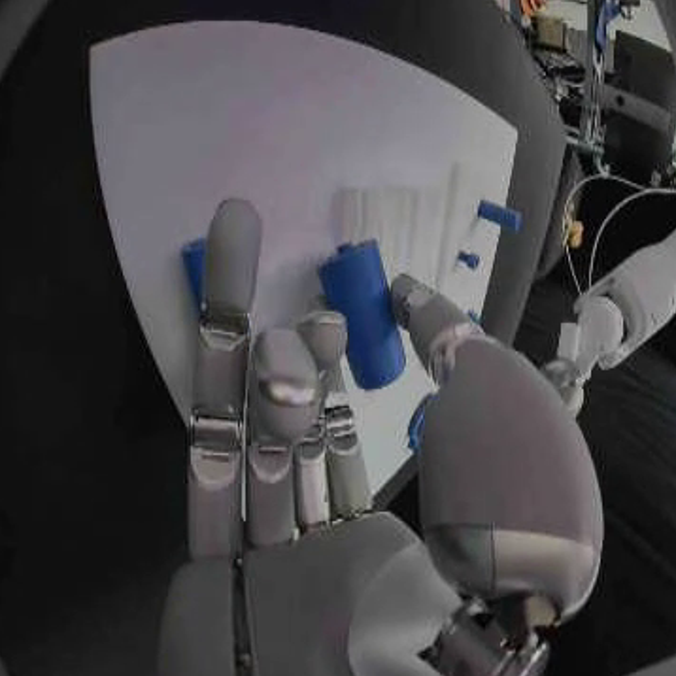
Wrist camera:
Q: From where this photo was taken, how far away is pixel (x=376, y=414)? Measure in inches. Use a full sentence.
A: Pixel (x=376, y=414) appears at a camera distance of 9.7 inches.
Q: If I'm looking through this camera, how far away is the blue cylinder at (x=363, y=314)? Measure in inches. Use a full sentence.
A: From the lens, the blue cylinder at (x=363, y=314) is about 5.1 inches away.
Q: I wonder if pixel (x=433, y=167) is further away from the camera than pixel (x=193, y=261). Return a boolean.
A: true
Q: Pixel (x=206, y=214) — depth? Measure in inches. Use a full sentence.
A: The estimated depth of pixel (x=206, y=214) from the camera is 3.9 inches.
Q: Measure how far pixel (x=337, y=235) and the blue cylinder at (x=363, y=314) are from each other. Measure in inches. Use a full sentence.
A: The Euclidean distance from pixel (x=337, y=235) to the blue cylinder at (x=363, y=314) measures 1.8 inches.
